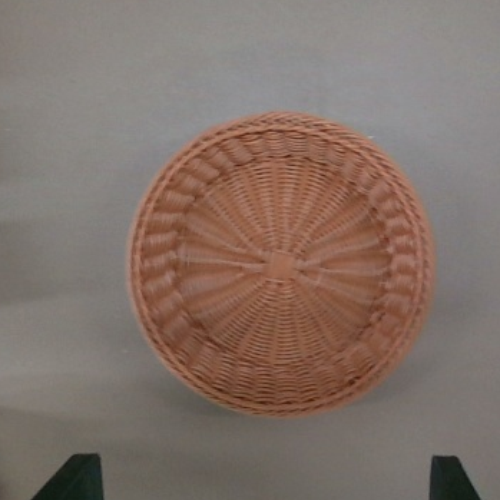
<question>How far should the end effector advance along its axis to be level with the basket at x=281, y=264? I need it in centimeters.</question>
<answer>41.5 cm</answer>
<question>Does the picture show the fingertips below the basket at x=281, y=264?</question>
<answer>yes</answer>
